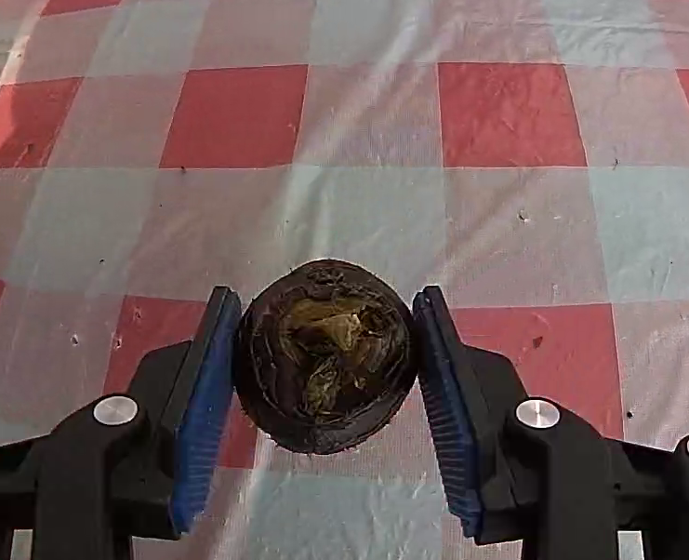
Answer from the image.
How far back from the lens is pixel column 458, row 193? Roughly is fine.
20 cm
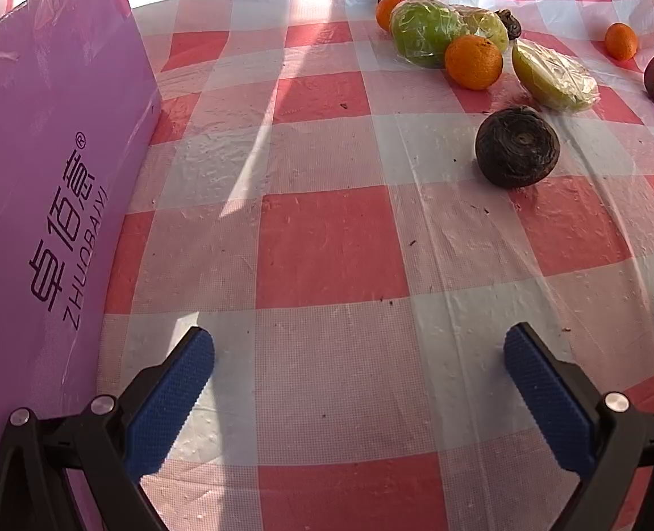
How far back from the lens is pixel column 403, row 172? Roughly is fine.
16 cm
